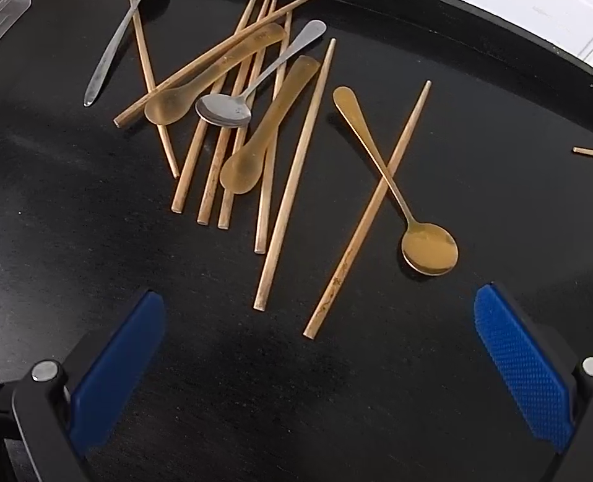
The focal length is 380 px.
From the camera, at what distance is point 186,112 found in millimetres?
272

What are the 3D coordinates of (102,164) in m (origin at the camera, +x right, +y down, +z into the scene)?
(-0.147, -0.053, 0.259)

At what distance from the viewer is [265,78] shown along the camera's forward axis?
0.955ft

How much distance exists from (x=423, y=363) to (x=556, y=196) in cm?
20.1

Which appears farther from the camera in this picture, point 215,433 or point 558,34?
point 558,34

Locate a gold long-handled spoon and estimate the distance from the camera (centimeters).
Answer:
(429, 249), 25.0 centimeters

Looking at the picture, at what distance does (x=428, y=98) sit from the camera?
0.306 meters

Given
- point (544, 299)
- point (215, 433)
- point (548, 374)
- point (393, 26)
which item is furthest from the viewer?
point (393, 26)

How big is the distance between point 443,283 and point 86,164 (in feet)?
0.912

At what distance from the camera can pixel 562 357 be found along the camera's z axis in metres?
0.073

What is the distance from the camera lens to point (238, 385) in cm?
22.5

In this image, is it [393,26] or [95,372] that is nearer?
[95,372]

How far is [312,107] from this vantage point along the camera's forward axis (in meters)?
0.283

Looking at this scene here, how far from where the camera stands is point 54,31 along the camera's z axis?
0.297 m

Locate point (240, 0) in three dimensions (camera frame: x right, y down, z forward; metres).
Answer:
(-0.059, -0.235, 0.324)

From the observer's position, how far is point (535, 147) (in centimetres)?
30.5

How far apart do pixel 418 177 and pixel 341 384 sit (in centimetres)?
16.2

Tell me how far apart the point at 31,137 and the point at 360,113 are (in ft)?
0.908

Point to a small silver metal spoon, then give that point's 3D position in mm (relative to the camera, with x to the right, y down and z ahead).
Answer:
(251, 86), at (-36, -119, 281)
